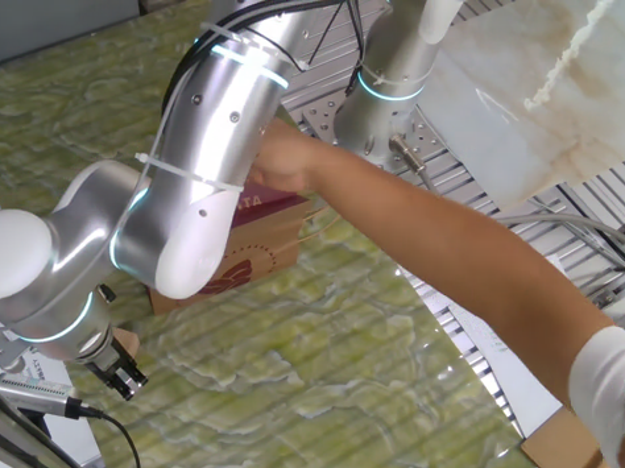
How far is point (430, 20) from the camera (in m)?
0.913
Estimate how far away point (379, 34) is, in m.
1.005
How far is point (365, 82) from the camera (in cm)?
108.9
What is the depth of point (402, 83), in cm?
105.1
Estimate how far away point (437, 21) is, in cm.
91.9
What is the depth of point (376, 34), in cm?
101.3
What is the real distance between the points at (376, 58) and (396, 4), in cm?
11.4
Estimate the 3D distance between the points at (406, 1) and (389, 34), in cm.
7.8
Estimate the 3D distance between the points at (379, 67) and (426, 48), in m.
0.087
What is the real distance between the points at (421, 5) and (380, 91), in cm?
20.1
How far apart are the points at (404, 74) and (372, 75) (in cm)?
5.7
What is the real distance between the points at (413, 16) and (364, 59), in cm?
15.2
